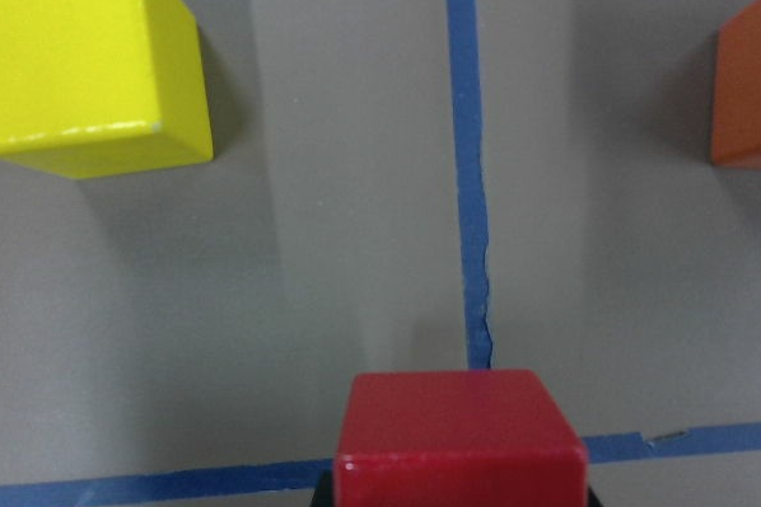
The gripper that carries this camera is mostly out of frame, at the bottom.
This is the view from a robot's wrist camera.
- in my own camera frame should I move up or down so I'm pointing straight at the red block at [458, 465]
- Up.
